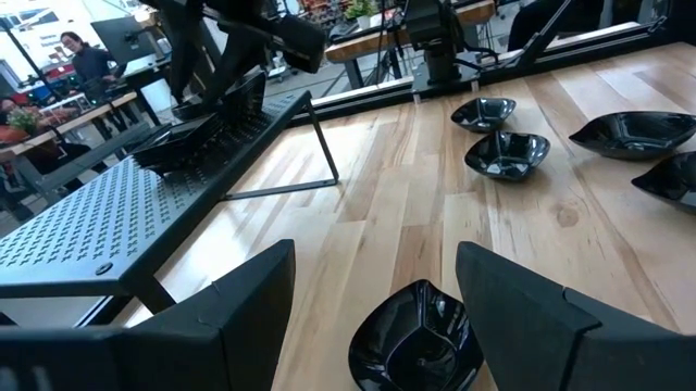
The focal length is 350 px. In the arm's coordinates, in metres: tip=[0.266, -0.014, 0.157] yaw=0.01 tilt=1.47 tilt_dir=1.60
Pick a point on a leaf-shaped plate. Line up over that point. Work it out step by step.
Leaf-shaped plate: pixel (419, 342)
Where the gripper would land: below the picture
Gap right in the picture ≈ 0.003 m
Gap up in the picture ≈ 0.087 m
Picture right, in the arm's axes = (cos(yaw), sin(yaw)) = (cos(0.01), sin(0.01)) = (1.000, 0.010)
Picture up, in the arm's axes = (-sin(yaw), cos(yaw)) = (-0.010, 1.000)
Move = gap right · picture right + gap up · picture up = 0.003 · (1.000, 0.010) + 0.087 · (-0.010, 1.000) = (0.002, 0.087) m
Target = tip + move = (0.266, -0.014) + (0.002, 0.087) = (0.268, 0.073) m
Distance to move = √(0.002² + 0.087²) = 0.087 m
Lined up before the move (within 0.02 m)? 0.087 ≥ 0.02, so no
